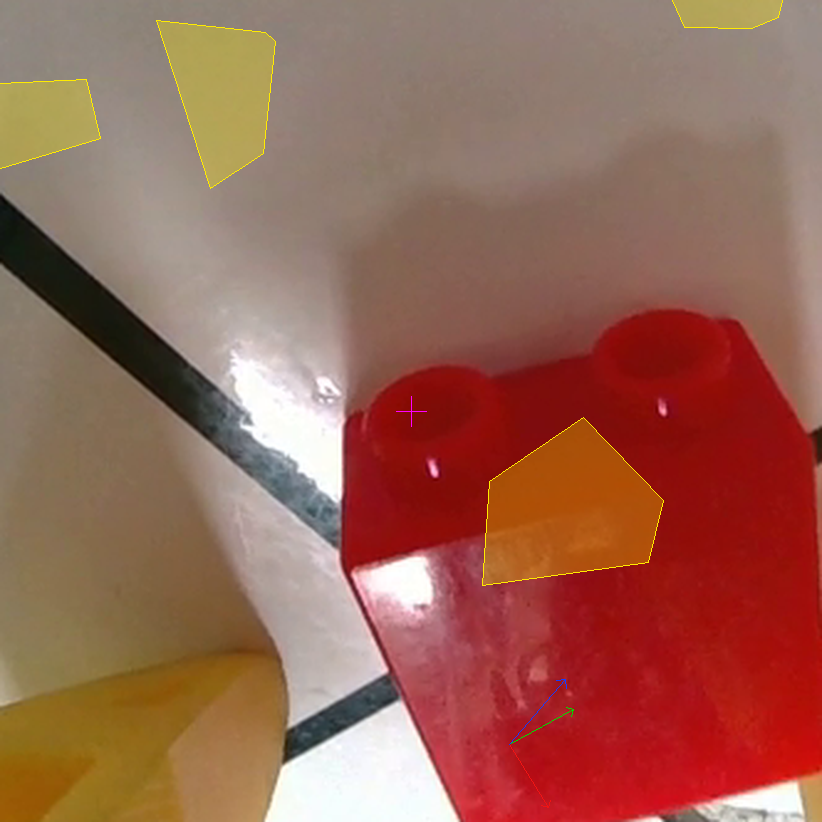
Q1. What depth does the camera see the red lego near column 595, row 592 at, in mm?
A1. 68

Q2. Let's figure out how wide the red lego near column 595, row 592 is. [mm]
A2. 31

